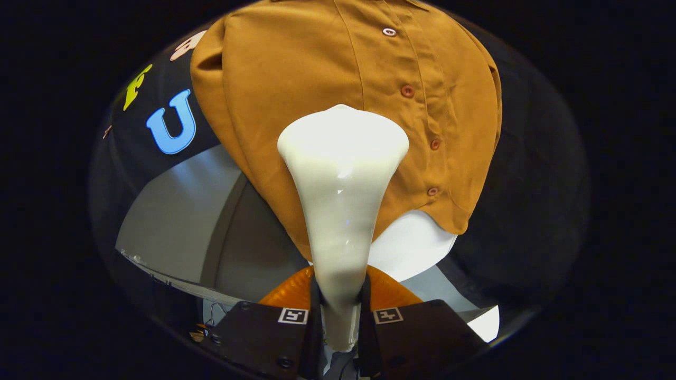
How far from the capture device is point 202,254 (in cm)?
8.8

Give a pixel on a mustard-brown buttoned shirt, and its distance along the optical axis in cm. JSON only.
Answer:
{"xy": [295, 89], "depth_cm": 13.1}

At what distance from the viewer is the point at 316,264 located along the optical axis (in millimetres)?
111

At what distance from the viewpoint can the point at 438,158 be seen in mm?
203

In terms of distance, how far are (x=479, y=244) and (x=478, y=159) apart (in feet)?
2.316

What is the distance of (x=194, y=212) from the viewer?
127 millimetres

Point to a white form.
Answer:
(412, 246)

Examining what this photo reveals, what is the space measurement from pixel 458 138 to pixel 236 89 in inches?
10.78

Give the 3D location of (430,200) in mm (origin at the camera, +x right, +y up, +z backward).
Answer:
(141, -6, -248)

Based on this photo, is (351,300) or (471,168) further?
(471,168)

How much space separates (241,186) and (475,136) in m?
0.320

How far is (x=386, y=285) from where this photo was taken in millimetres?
102

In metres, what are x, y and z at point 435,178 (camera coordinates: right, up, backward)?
(0.135, 0.030, -0.221)

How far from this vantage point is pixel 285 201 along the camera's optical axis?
7.74 inches

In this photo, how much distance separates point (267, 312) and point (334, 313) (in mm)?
58

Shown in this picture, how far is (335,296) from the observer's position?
0.100m

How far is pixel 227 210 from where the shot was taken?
0.438ft

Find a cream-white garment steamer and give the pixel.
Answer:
[341, 200]

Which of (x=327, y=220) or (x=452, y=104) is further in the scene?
(x=452, y=104)

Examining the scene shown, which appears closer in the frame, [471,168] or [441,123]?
[441,123]
